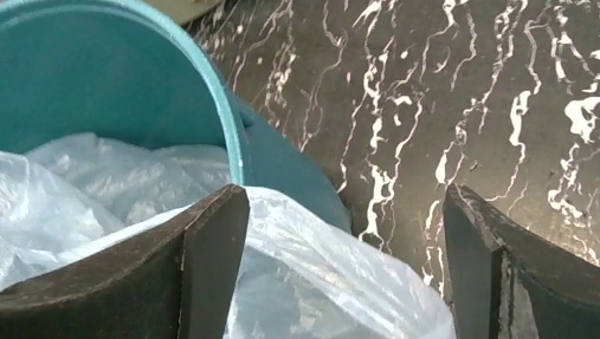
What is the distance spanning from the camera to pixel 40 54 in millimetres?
316

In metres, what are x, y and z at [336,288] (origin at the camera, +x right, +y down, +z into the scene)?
(0.014, 0.042, 0.186)

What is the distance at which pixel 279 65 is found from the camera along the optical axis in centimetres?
54.1

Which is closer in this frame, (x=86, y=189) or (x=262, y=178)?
(x=262, y=178)

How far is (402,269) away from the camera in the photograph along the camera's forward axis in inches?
7.47

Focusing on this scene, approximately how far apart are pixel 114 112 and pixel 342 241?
255 mm

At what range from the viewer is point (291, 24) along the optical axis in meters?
0.546

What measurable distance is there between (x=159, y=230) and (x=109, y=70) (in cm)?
25.6

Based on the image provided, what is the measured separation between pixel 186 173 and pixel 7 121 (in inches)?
4.71

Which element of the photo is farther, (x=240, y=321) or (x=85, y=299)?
(x=240, y=321)

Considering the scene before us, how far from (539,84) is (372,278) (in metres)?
0.335

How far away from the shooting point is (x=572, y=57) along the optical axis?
1.412 feet

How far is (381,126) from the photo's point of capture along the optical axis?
484 millimetres

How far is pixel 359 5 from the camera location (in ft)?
1.711

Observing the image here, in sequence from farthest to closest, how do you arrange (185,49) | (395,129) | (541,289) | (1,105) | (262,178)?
(395,129) > (1,105) > (262,178) > (185,49) > (541,289)

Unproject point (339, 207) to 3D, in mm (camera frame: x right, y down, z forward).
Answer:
(35, 32, 448)

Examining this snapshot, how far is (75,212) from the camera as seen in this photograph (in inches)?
11.88

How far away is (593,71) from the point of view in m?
0.421

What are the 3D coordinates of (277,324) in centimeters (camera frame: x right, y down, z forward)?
(-0.7, 5.8, 19.9)

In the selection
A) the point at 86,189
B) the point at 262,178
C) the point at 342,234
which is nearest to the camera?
the point at 342,234

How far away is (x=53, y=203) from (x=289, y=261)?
171 millimetres
